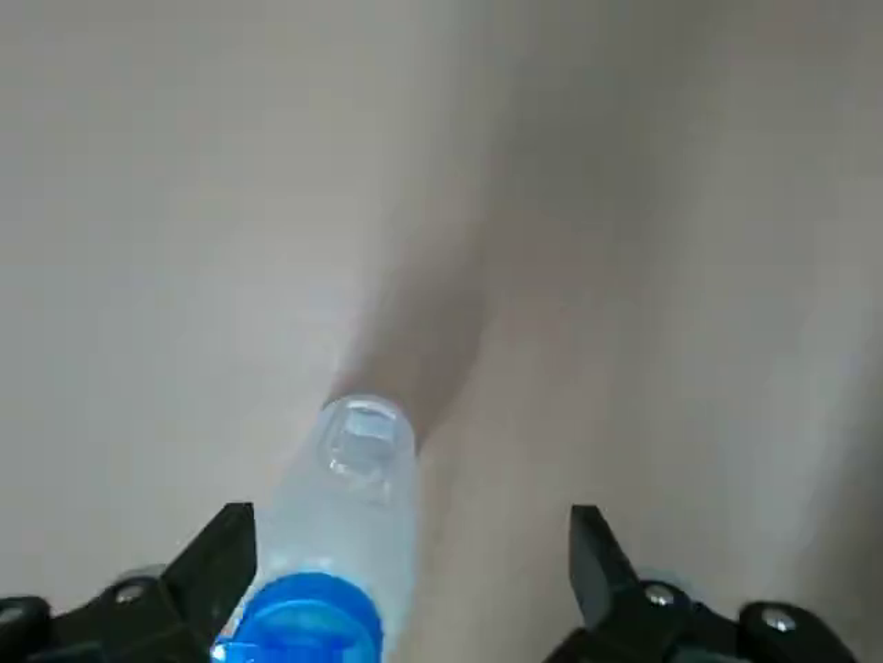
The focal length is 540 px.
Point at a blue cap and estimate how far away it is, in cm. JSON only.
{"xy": [308, 618], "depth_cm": 21.8}
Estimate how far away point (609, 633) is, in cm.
8.3
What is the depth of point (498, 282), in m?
0.44
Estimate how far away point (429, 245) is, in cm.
42.8
